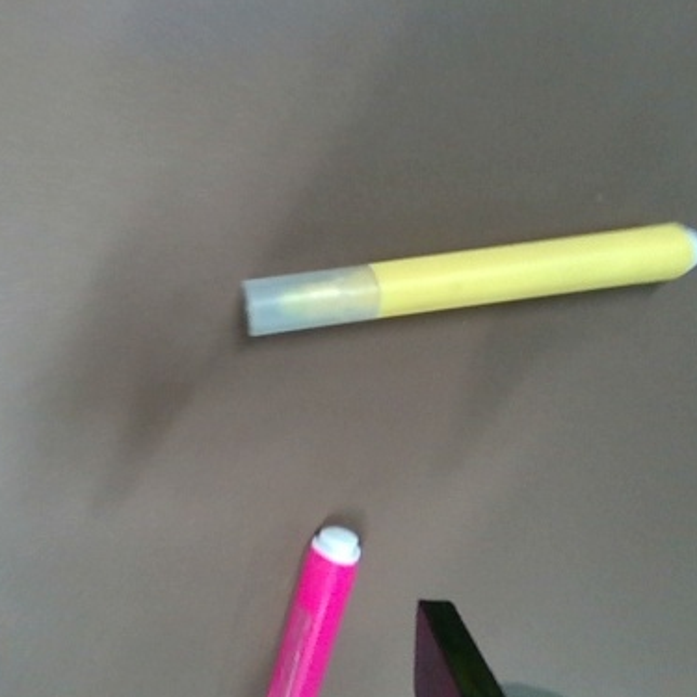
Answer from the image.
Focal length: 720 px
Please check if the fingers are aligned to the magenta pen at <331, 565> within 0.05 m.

yes

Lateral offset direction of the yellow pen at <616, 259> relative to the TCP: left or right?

right

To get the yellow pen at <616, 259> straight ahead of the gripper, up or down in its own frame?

up

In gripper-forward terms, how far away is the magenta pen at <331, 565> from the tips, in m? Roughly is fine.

about 0.05 m

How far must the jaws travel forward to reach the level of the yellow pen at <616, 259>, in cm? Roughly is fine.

about 5 cm

